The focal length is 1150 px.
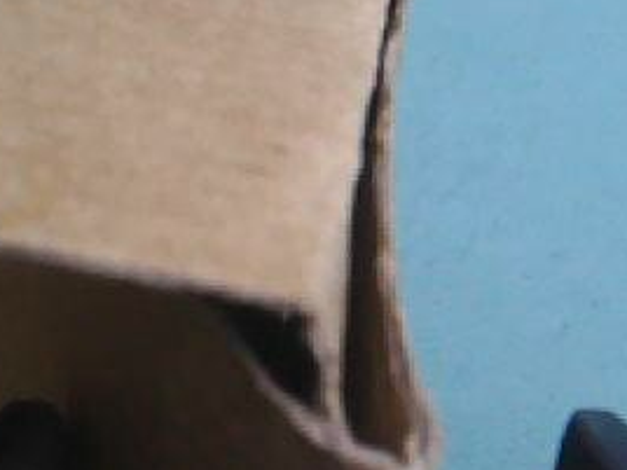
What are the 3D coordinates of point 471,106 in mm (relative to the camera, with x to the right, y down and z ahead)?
(40, -32, 290)

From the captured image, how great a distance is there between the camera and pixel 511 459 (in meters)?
0.28

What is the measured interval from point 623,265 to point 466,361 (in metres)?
0.05

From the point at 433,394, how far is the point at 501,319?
2.5cm

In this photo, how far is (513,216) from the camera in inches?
11.29

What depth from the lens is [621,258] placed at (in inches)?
11.35

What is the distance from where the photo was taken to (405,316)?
280mm

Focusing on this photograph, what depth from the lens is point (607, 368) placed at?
0.28m

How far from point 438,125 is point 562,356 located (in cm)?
6.4

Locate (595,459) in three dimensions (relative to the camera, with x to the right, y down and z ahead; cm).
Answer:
(2.6, 2.0, 10.7)

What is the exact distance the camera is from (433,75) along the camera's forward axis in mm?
291

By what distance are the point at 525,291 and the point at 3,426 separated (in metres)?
0.19

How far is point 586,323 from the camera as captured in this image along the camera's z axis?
0.28 meters

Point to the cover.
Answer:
(22, 29)

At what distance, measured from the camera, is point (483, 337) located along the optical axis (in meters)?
0.28
